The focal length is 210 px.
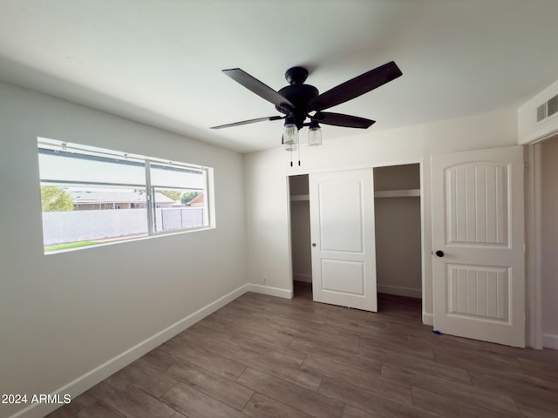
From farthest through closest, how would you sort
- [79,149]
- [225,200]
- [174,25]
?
[225,200] → [79,149] → [174,25]

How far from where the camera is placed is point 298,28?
1111 mm

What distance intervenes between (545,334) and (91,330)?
14.4 feet

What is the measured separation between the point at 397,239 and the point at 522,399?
2.15 m

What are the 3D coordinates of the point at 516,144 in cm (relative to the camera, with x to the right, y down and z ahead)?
(251, -68, 225)

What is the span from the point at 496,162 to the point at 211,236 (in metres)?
3.53

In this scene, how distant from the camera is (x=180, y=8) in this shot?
0.99m

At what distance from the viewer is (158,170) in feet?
8.66

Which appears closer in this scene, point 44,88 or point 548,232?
point 44,88

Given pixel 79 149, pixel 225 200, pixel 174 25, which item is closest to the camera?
pixel 174 25

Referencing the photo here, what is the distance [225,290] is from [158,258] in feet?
4.26

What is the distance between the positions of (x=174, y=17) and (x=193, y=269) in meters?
2.63

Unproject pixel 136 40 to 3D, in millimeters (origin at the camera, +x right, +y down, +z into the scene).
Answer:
(-785, -929, 1176)

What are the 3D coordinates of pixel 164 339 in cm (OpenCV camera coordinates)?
(-133, 151, 247)

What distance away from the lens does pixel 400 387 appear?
69.4 inches

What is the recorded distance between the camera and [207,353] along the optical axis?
7.39 ft

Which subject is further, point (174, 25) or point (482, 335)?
point (482, 335)

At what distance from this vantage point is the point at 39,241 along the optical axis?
5.41 ft

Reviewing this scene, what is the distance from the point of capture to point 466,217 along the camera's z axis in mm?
2354

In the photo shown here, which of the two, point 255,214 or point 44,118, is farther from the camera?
point 255,214

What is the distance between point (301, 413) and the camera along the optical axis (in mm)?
1568

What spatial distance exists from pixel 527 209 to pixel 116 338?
4314mm

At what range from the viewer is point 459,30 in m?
1.15
